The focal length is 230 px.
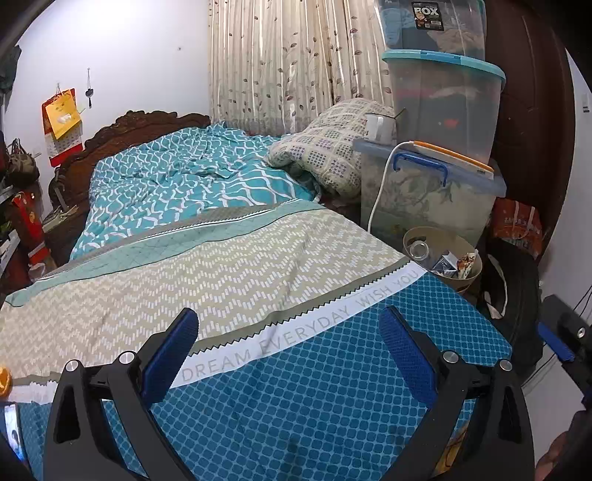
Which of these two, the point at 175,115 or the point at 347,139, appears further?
the point at 175,115

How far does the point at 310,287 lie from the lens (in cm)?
37.1

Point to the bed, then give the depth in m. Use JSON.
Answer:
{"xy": [259, 266], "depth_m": 0.430}

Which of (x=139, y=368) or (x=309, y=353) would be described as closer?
(x=139, y=368)

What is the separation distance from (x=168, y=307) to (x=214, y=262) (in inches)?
5.48

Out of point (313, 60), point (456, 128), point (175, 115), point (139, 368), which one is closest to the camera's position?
point (139, 368)

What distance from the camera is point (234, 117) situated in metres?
1.92

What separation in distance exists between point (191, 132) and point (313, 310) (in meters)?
2.19

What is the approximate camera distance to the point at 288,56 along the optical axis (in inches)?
47.57

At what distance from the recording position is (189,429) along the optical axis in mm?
172

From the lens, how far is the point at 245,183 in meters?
0.80

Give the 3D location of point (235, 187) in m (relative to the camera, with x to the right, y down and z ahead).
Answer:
(-0.204, -0.223, 0.801)

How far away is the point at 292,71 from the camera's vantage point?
125.9 centimetres

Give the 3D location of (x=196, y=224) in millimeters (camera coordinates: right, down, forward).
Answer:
(-251, -63, 566)

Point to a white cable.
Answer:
(382,184)

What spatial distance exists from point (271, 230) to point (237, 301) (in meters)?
0.23

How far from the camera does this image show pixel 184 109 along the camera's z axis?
6.049ft

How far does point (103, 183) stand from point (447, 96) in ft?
6.58

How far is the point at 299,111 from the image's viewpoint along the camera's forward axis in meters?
1.43
